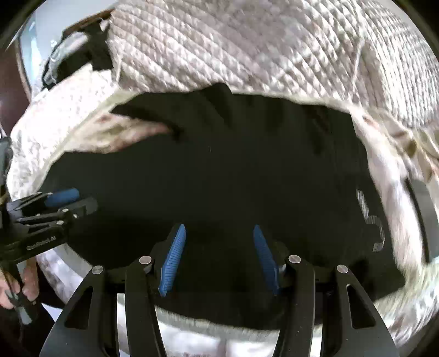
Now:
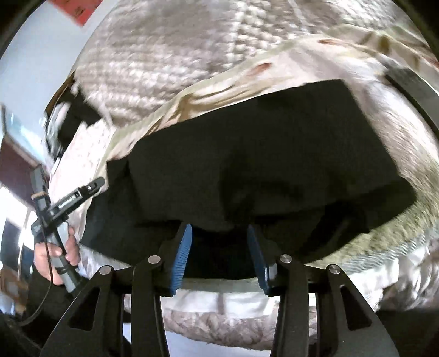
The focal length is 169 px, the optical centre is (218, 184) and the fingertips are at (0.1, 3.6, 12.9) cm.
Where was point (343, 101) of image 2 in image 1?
[370, 187]
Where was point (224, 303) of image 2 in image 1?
[226, 349]
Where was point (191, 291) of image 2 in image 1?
[182, 331]
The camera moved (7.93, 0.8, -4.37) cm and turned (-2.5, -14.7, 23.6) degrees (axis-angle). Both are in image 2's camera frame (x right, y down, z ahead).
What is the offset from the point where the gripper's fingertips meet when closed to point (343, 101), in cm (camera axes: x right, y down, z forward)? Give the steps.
Same point in image 1: (370, 187)
Lens distortion: too large to triangulate
Estimated depth ≈ 12.4 cm
Right of the camera ≈ 13.0 cm
Down from the camera ≈ -8.6 cm
Offset = (right, down, depth) - fingertips = (13.0, -8.6, 12.4) - (0.1, 3.6, 12.9) = (12.9, -12.2, -0.5) cm
If I closed now, would that point be between the fingertips? no
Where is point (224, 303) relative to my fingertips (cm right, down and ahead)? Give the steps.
Same point in image 1: (226, 349)
Lens distortion: too large to triangulate
Estimated depth ≈ 13.0 cm
Right of the camera ≈ 0.6 cm
Down from the camera ≈ 11.3 cm
Offset = (right, down, depth) - fingertips = (0.6, 11.3, 13.0) - (0.1, 3.6, 12.9) = (0.5, 7.7, 0.1) cm
If I closed now, would that point be between the fingertips? no
